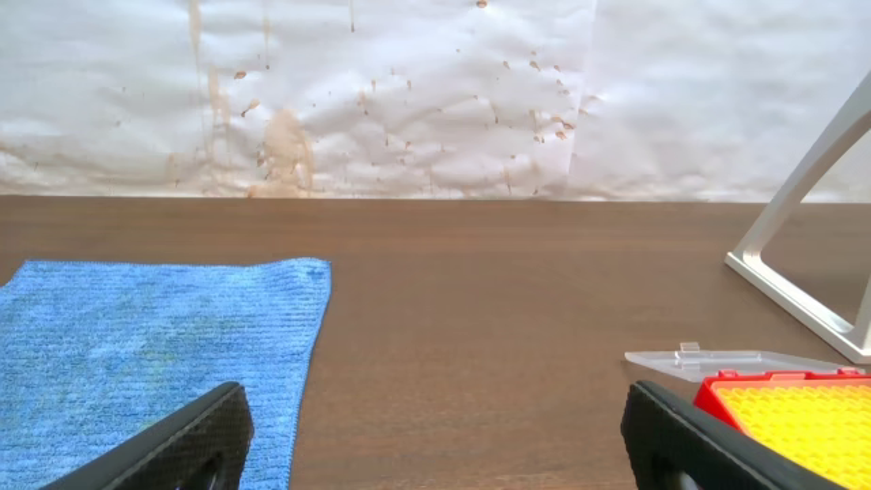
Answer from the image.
**Question:** How far is the lid from the end effector fingertips? A rough figure will do. Don't use digits.
**Answer:** Thirty-four centimetres

**Question:** How far is the blue cloth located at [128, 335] from the end effector fingertips? A rough figure will do. Don't use digits.
**Answer:** Thirty-five centimetres

